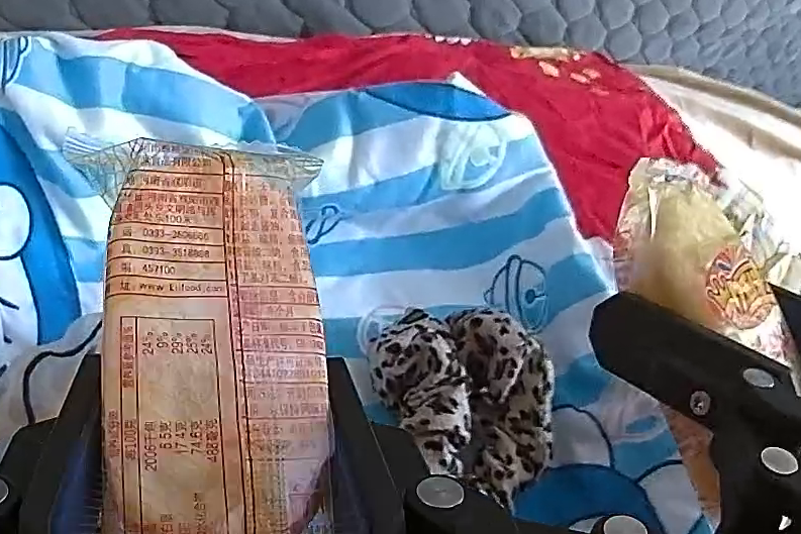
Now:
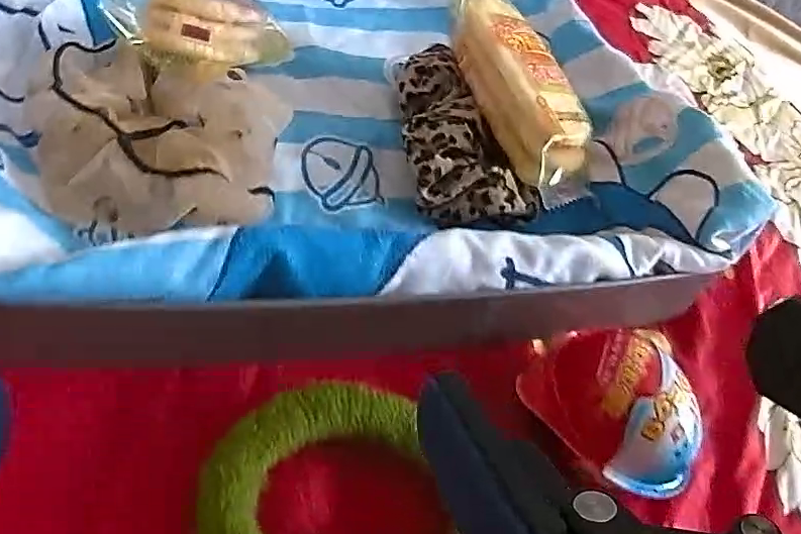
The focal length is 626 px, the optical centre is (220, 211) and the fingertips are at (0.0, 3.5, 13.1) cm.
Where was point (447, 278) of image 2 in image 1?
out of view
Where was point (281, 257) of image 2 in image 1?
out of view
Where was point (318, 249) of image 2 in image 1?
out of view
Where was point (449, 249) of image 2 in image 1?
out of view
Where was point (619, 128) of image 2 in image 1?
[613, 402]
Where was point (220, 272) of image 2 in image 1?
out of view
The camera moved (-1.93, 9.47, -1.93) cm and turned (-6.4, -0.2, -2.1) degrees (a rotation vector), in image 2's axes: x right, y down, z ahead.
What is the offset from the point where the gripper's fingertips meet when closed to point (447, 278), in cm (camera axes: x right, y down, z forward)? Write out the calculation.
Same point in image 1: out of view, so can't triangulate
Depth by eye ≈ 17.0 cm
Right of the camera ≈ 6.5 cm
Down from the camera ≈ 1.9 cm
Offset = (right, down, depth) - fingertips = (6.5, 1.9, 17.0) - (0.0, 3.5, 13.1) = (6.5, -1.6, 3.9) cm
If I closed now, would that point be between the fingertips? no
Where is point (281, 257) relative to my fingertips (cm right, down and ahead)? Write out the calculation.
Same point in image 1: out of view, so can't triangulate
Depth by eye ≈ 16.2 cm
Right of the camera = (x - centre x) · depth / focal length = (281 - 220) · 16.2 / 626 = 1.6 cm
Down from the camera = (y - centre y) · depth / focal length = (257 - 211) · 16.2 / 626 = 1.2 cm
Offset = (right, down, depth) - fingertips = (1.6, 1.2, 16.2) - (0.0, 3.5, 13.1) = (1.6, -2.3, 3.1) cm
If I closed now, would that point be between the fingertips? no
